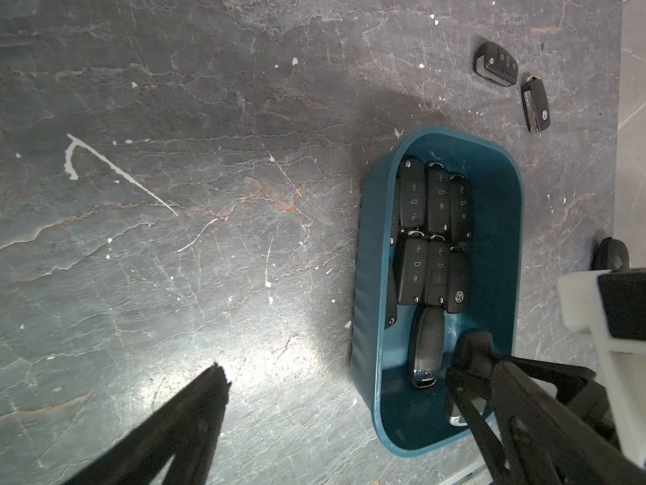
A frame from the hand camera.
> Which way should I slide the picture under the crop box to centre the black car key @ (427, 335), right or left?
Left
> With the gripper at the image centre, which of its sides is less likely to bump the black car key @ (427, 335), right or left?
Left
